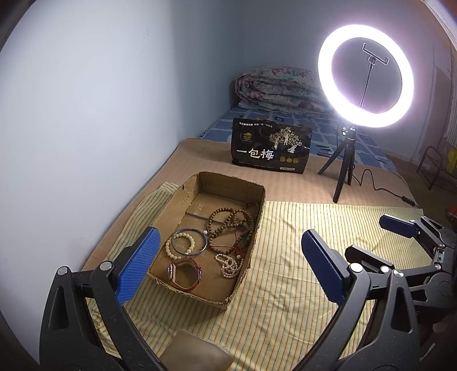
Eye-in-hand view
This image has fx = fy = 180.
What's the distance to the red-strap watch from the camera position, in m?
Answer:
Along the camera's viewing axis, the red-strap watch is 0.267 m out.
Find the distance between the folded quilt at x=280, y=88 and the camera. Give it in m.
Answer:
The distance between the camera and the folded quilt comes out to 1.003 m.
